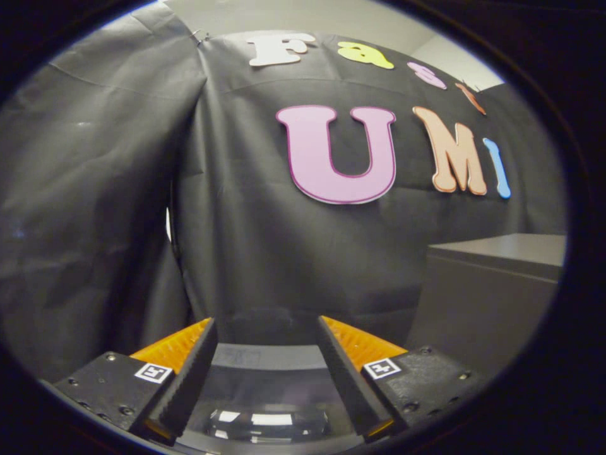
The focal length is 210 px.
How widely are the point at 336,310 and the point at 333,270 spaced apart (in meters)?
0.084

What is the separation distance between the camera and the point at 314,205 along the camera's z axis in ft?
1.123

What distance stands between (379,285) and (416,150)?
31.8cm

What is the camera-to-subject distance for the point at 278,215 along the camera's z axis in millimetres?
332

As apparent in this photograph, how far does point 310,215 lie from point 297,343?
27.0 centimetres

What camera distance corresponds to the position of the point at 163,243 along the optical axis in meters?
0.334

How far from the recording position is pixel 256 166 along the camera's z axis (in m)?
0.333

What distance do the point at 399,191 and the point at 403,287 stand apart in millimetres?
202

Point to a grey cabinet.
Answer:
(492, 284)

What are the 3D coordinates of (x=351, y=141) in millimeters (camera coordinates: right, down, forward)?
(95, -182, 347)

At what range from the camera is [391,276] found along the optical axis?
343 millimetres

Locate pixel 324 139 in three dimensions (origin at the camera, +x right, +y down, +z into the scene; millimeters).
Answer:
(44, -181, 341)

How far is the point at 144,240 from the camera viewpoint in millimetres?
298

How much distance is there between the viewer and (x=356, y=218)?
0.344 meters

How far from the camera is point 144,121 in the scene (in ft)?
0.820
